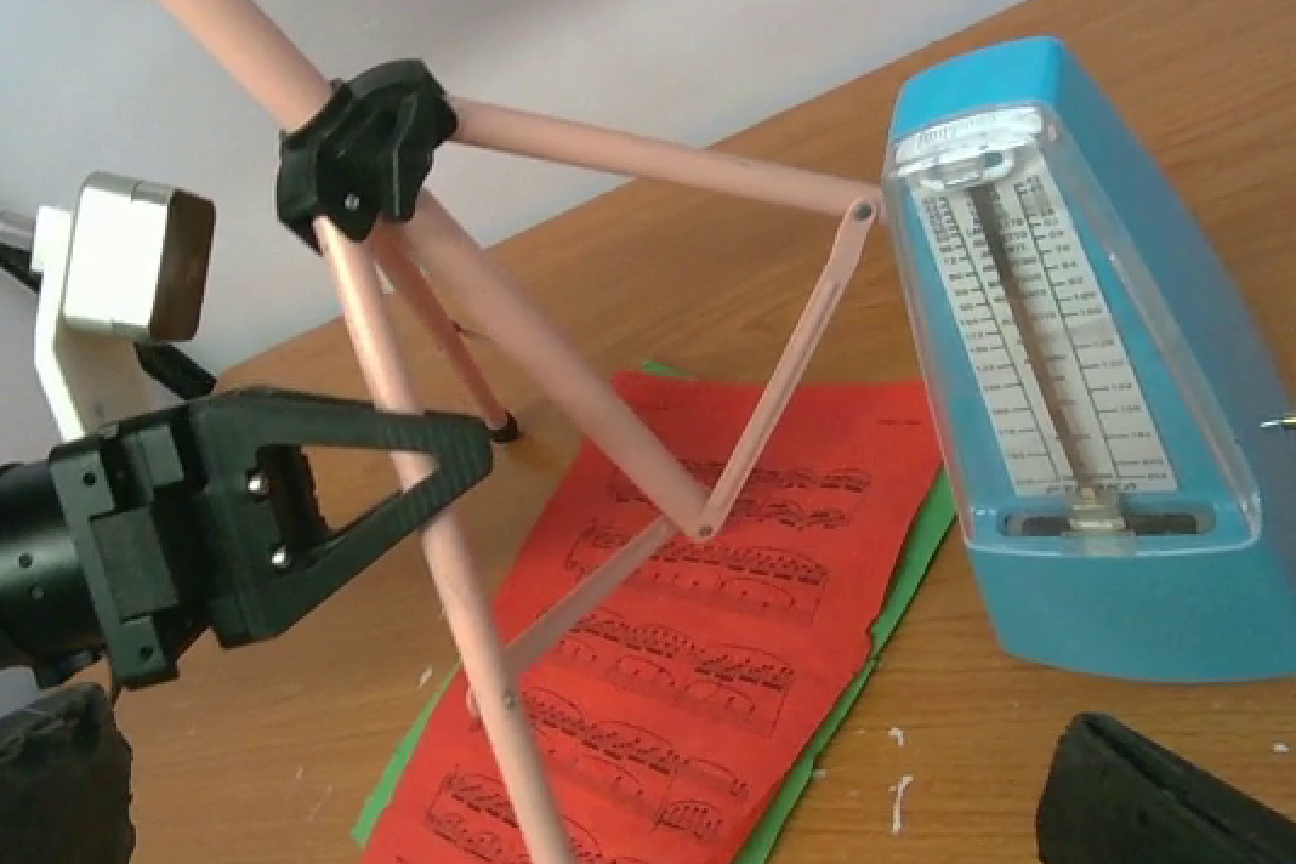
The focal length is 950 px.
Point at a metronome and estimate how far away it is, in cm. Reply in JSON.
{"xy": [1088, 374], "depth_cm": 23.9}
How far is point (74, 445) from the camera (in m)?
0.233
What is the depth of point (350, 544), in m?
0.260
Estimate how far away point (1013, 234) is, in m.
0.219
